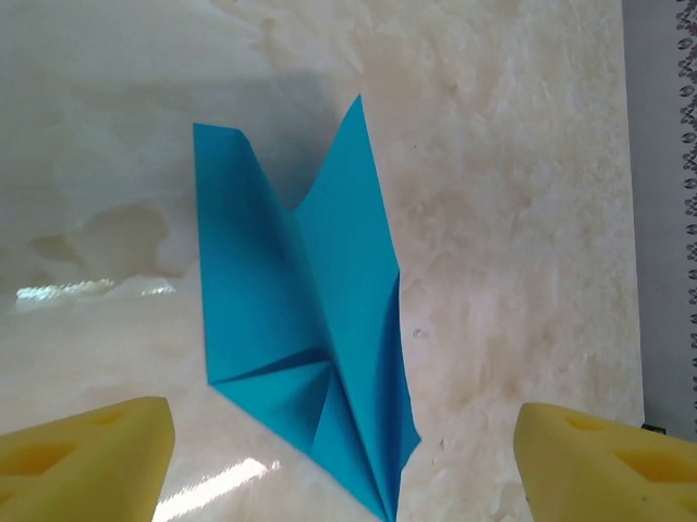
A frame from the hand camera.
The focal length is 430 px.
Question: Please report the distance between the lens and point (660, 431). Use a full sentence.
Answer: Point (660, 431) sits 0.600 m from the camera.

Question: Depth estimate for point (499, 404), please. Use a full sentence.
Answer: Point (499, 404) appears at a camera distance of 0.300 m.

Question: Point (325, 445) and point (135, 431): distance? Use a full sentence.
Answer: The direct distance between point (325, 445) and point (135, 431) works out to 0.130 m.

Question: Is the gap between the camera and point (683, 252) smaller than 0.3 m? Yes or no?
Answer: No

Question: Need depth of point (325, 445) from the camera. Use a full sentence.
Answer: The picture puts point (325, 445) at a depth of 0.194 m.

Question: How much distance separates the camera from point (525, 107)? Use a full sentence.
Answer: The camera sees point (525, 107) at a depth of 0.335 m.

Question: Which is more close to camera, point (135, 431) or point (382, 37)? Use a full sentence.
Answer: Comparing point (135, 431) and point (382, 37), the smaller distance from the camera belongs to point (135, 431).

